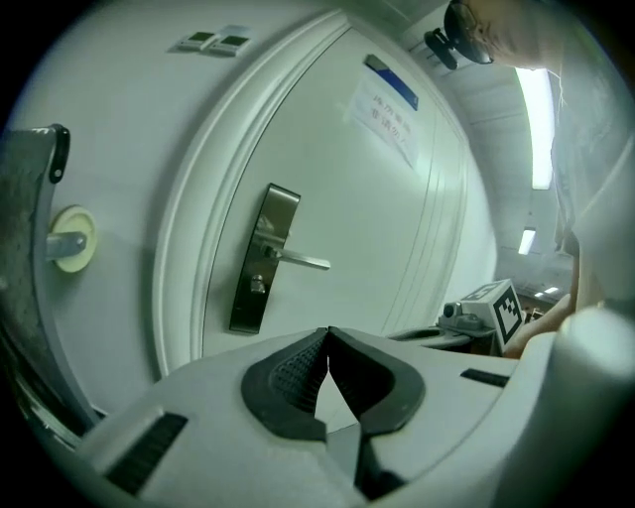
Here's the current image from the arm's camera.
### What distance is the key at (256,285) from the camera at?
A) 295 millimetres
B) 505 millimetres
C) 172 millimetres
A

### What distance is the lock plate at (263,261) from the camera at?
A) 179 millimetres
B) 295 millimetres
B

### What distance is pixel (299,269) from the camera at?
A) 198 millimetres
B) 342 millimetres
B

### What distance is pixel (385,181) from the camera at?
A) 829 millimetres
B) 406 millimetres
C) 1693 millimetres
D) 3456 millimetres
B

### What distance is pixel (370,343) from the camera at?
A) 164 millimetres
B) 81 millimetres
B

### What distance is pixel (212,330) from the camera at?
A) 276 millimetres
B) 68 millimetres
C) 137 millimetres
A

